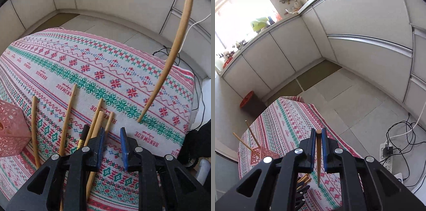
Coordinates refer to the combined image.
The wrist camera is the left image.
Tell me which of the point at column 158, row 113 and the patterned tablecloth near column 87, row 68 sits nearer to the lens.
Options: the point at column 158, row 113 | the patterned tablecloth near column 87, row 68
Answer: the point at column 158, row 113
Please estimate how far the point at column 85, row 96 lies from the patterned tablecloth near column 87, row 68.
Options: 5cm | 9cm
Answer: 5cm
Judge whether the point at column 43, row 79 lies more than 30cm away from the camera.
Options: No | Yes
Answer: No
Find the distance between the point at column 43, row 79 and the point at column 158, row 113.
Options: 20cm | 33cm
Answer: 20cm
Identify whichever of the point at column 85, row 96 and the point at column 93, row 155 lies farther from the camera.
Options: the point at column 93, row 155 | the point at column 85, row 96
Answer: the point at column 85, row 96
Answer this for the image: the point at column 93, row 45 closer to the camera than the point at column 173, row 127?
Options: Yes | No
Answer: No
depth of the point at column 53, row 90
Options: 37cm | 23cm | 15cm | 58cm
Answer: 15cm
